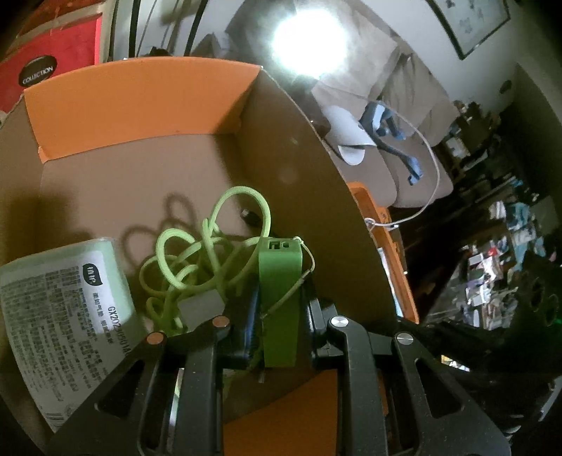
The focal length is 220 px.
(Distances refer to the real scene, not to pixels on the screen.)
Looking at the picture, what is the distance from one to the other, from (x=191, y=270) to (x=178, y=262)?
1.3 centimetres

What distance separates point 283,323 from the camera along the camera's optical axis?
0.113m

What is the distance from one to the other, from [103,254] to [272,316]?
9.4 centimetres

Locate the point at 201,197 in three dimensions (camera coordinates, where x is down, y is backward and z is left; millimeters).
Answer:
(-27, -194, 73)

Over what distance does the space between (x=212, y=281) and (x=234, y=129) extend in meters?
0.185

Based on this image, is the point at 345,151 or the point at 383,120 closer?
the point at 345,151

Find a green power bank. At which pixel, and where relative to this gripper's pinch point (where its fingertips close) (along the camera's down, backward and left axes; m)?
[279,281], offset (-0.007, 0.022, -0.001)

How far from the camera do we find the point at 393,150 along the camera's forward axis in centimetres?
89.6

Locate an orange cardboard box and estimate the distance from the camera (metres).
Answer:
[141, 105], 0.148 metres

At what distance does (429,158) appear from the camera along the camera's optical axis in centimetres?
138.1

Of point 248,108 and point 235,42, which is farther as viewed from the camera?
point 235,42

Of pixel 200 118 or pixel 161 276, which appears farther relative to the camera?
pixel 200 118

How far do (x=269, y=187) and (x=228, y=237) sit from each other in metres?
0.062

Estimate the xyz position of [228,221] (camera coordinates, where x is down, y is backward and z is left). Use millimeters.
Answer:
(-5, -198, 46)

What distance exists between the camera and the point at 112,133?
0.153 m

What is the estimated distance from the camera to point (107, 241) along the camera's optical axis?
83mm

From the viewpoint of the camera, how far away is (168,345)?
0.066 meters

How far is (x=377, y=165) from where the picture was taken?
80.8 centimetres

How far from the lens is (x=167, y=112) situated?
172 mm

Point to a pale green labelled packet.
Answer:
(63,309)

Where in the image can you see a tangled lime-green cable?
(197, 253)
